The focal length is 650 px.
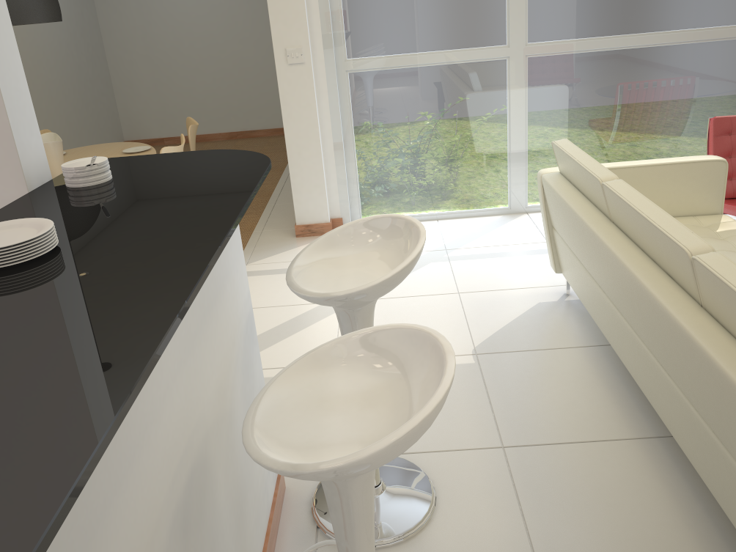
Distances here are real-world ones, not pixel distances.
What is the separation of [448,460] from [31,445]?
194 cm

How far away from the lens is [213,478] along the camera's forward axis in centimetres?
161

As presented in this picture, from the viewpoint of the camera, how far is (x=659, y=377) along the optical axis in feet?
7.36

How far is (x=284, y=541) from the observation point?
224 cm

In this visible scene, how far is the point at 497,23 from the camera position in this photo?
4499 millimetres

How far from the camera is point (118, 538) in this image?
3.53 feet

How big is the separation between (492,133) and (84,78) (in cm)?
549

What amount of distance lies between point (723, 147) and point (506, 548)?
9.92 ft

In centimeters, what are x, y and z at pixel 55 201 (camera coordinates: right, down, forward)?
(-90, -21, 186)

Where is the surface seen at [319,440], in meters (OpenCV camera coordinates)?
(-0.09, 0.32, 1.28)

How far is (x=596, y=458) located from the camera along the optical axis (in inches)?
97.4

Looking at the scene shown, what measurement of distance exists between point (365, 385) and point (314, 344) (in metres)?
2.02

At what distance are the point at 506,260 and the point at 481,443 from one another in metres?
1.86

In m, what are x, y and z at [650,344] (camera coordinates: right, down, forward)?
(0.97, 0.23, 2.24)

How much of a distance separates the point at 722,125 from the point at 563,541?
9.71 ft

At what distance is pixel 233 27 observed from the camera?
8295 mm

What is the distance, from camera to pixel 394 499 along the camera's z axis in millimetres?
2300

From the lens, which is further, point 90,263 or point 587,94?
point 587,94

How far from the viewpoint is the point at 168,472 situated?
4.31 ft

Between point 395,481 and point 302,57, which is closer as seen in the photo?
point 395,481

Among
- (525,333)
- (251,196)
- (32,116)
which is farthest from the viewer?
(525,333)

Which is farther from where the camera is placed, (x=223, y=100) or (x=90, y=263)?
(x=223, y=100)

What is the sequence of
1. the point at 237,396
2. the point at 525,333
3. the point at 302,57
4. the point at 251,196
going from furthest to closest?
1. the point at 302,57
2. the point at 525,333
3. the point at 237,396
4. the point at 251,196
